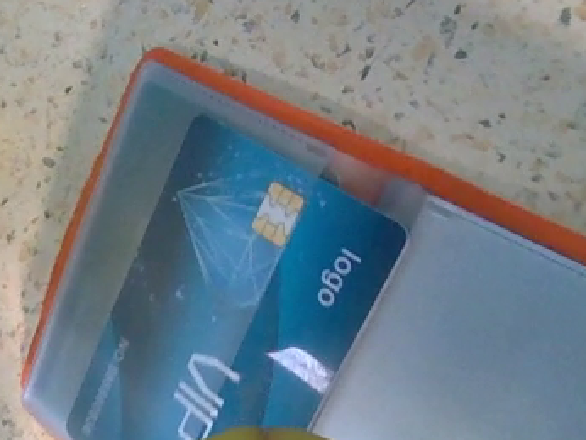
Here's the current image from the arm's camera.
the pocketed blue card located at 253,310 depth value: 13.6 cm
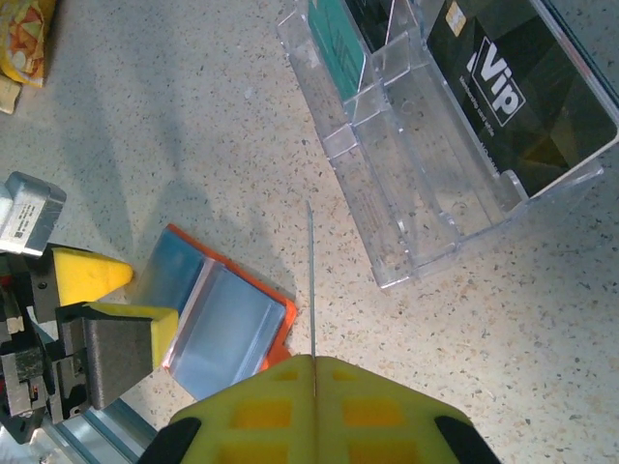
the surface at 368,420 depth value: 7.2 cm
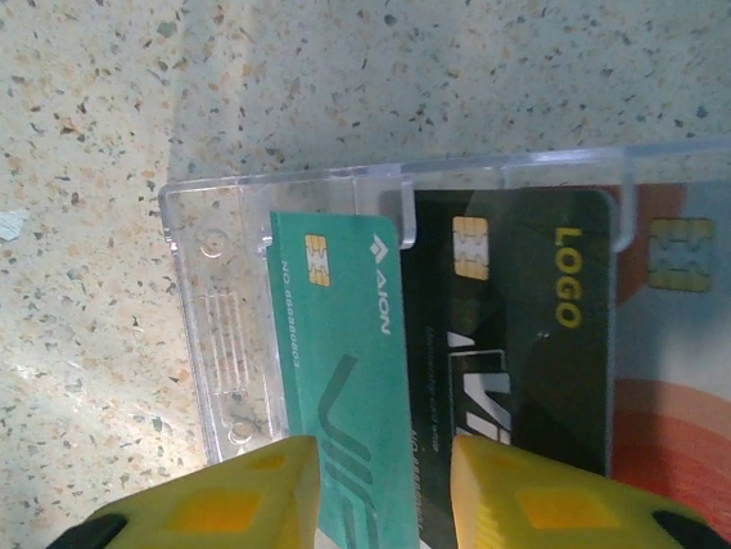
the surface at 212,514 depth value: 7.3 cm
